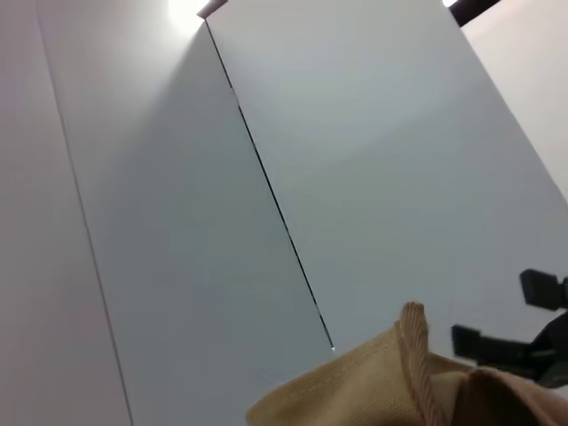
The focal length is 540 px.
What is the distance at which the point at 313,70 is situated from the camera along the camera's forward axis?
3.409 ft

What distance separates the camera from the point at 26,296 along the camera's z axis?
0.542m

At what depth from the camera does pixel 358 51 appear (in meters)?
0.995

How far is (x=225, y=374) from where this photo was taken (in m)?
0.711

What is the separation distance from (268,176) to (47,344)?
23.58 inches

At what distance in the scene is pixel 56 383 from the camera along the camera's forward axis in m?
0.523

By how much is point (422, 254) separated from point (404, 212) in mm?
76

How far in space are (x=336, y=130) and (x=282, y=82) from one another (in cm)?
16.4

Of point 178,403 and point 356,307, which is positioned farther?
point 356,307

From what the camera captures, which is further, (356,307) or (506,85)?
(506,85)

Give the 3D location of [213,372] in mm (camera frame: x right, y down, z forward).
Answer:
(-83, 201, 694)

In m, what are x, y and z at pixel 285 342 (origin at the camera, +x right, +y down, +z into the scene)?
(0.011, 0.199, 0.850)

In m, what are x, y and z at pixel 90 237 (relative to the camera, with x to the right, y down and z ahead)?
(-0.220, 0.026, 0.638)

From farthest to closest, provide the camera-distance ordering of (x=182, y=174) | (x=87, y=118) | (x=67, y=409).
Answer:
(x=182, y=174) > (x=87, y=118) > (x=67, y=409)

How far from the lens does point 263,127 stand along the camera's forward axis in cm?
108.2

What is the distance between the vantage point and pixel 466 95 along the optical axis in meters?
0.882

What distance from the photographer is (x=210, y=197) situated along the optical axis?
877 millimetres

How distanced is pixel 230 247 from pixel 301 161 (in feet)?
0.847

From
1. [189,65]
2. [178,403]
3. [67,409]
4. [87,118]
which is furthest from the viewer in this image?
[189,65]

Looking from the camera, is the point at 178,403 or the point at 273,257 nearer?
the point at 178,403

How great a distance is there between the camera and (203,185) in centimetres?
87.6

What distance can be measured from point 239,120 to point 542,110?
0.999m

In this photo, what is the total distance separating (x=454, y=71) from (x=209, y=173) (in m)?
0.439
